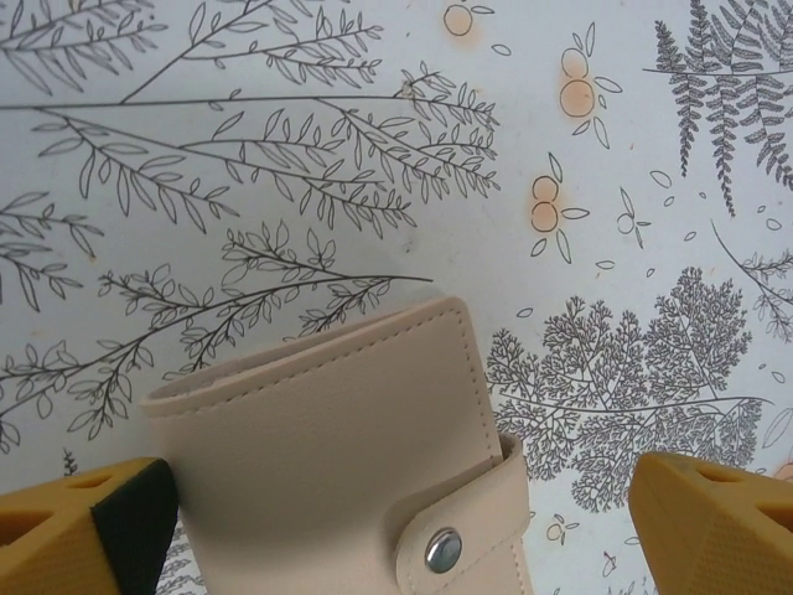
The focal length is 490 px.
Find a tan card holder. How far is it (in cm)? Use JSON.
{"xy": [342, 465], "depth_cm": 9.7}
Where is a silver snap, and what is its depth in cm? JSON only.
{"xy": [444, 550], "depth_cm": 10.6}
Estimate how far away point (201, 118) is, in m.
0.11
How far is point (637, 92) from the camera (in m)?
0.15
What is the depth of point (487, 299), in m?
0.14
